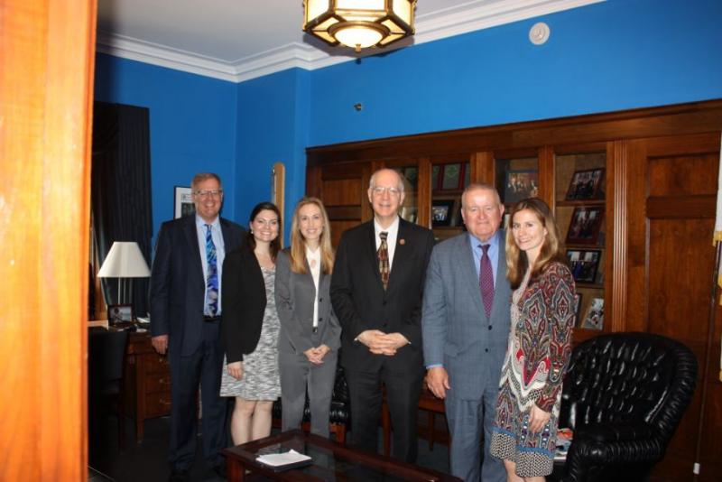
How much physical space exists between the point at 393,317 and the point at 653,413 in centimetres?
133

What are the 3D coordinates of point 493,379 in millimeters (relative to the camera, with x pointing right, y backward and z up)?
(639, -2686, -669)

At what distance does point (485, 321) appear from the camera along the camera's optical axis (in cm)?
270

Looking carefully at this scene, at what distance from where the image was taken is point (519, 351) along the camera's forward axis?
2418 millimetres

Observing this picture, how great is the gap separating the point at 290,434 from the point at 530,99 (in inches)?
113

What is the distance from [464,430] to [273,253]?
1.51 meters

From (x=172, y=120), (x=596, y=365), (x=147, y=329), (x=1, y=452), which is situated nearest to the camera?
(x=1, y=452)

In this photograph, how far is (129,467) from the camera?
3760 mm

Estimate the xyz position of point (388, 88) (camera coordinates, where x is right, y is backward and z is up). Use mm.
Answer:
(245, -4945, 1353)

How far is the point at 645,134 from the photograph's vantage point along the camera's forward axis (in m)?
3.50

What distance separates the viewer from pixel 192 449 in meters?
3.47

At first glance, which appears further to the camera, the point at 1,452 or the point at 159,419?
the point at 159,419

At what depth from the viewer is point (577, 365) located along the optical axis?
3156mm

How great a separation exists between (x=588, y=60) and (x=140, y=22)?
361 centimetres

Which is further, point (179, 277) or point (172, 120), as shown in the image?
point (172, 120)

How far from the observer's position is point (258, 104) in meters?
5.84

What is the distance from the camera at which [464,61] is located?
4.45 meters

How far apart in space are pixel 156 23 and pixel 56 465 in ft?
16.3

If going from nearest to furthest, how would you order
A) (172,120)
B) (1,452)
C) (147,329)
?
1. (1,452)
2. (147,329)
3. (172,120)

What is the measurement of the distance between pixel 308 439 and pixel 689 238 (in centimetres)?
253

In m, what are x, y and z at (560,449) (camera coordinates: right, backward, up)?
(0.96, -2.67, -1.00)

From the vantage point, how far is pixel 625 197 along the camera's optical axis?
3.56 meters
